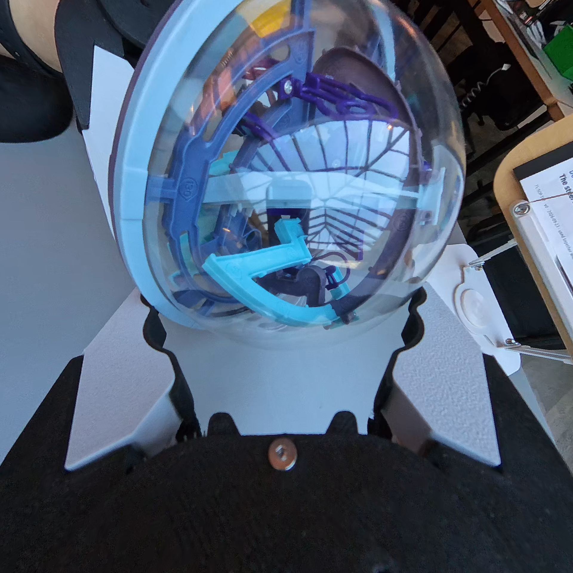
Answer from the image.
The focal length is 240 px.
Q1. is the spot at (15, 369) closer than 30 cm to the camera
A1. Yes.

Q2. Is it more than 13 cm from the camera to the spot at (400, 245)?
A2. No.

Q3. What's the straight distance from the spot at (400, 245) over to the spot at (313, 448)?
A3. 7.8 cm.

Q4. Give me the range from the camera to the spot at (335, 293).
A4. 10.0 cm.

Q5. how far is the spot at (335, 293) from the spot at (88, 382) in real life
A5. 8.7 cm.

